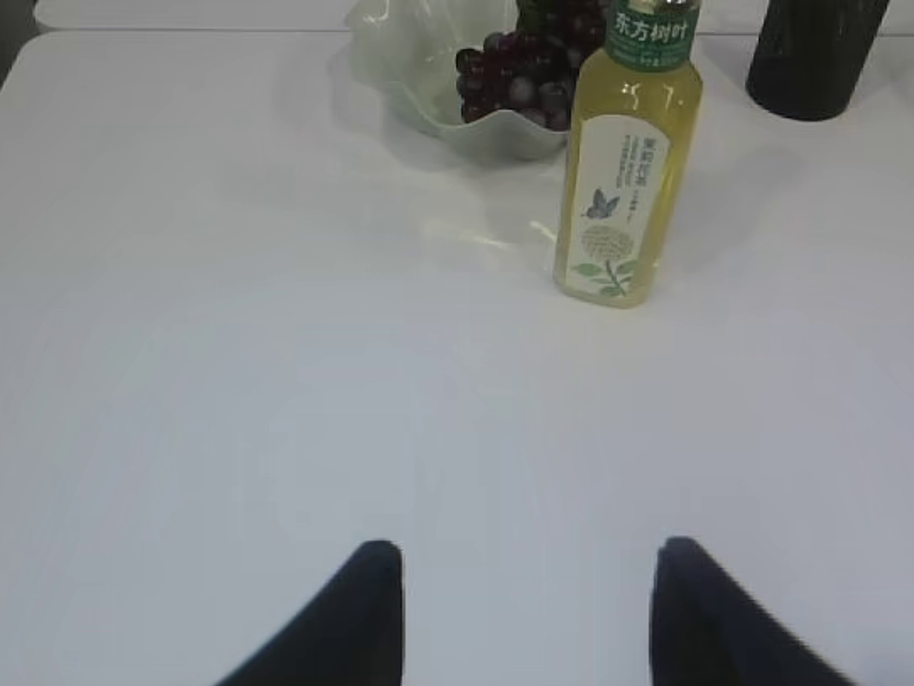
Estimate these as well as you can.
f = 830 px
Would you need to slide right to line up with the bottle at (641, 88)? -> yes
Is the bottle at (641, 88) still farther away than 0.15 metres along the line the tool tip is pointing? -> yes
